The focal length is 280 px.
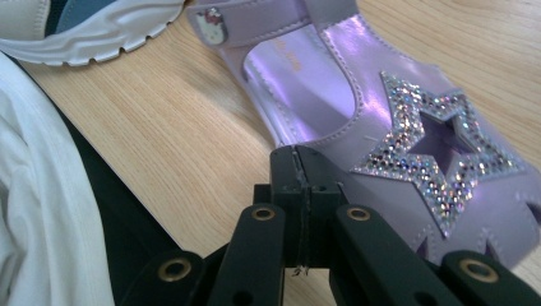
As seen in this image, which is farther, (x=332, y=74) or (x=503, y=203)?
(x=332, y=74)

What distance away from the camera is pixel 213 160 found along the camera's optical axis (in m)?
0.142

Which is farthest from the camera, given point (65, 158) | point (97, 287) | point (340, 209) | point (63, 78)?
point (65, 158)

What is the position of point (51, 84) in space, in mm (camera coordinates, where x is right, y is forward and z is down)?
(-138, 174, -43)

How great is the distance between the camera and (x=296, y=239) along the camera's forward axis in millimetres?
77

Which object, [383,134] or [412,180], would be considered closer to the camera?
[412,180]

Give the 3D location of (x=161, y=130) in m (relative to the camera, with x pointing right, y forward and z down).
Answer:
(-0.059, 0.152, -0.012)

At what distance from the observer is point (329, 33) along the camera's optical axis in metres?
0.120

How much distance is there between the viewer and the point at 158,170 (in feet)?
0.471

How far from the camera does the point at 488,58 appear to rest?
0.471 ft

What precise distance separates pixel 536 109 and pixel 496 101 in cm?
1.6

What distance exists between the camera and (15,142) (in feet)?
0.743

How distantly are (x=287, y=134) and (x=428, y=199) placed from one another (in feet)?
0.180

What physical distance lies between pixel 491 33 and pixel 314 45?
0.343 feet

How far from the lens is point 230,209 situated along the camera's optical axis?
0.132m

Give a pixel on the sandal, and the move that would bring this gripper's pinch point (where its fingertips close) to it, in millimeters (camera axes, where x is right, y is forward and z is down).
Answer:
(383,109), offset (37, -1, -24)

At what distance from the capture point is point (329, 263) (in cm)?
7.6

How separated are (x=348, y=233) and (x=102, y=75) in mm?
176
